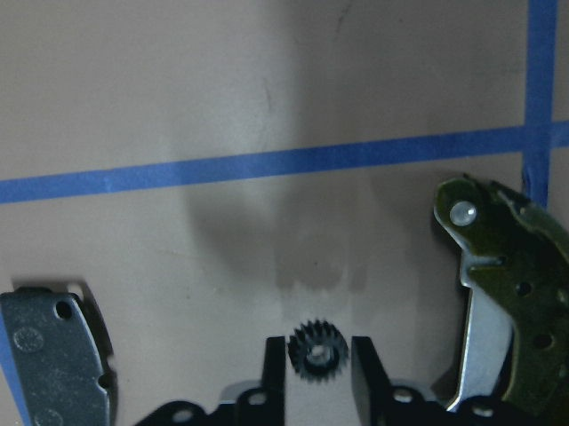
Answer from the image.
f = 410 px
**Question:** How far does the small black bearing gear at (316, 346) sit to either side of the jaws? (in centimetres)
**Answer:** 0.1 to the left

